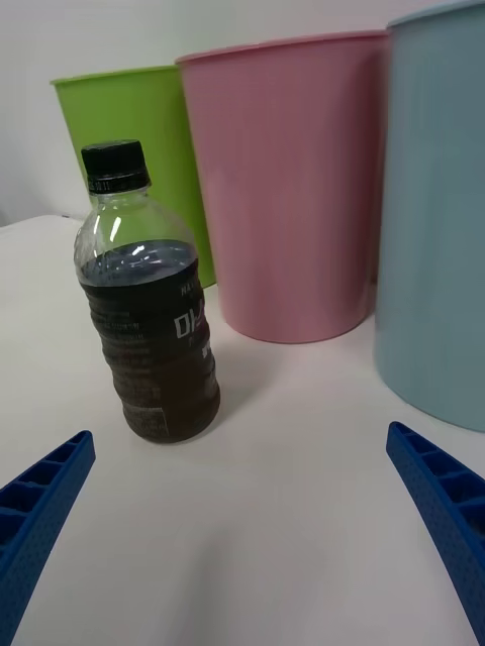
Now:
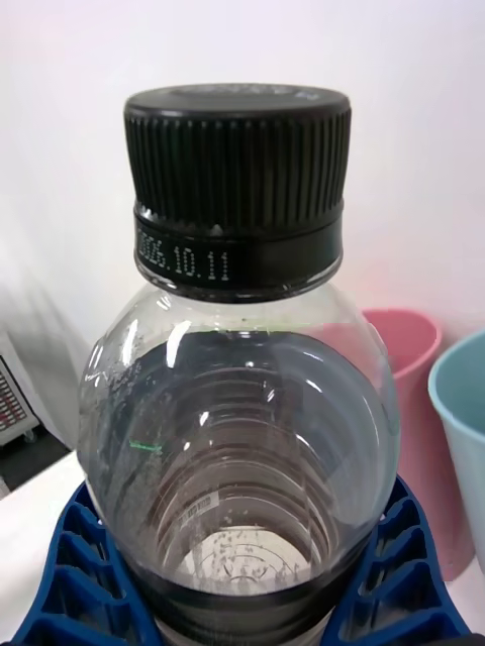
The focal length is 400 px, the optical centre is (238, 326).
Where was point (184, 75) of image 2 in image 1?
out of view
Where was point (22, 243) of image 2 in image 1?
out of view
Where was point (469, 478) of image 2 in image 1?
[410, 129]
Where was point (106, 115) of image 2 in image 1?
out of view
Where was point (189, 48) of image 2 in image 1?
out of view
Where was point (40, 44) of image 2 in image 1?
out of view
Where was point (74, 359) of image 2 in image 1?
out of view
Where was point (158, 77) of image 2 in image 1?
out of view
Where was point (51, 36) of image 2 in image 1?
out of view
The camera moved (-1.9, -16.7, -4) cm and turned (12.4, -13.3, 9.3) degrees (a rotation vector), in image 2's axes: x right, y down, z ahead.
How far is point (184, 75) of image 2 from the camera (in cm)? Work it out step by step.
Same point in image 1: out of view, so can't triangulate
Depth ≈ 46.4 cm
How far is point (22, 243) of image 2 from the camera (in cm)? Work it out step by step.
Same point in image 1: out of view, so can't triangulate
Depth ≈ 122.0 cm
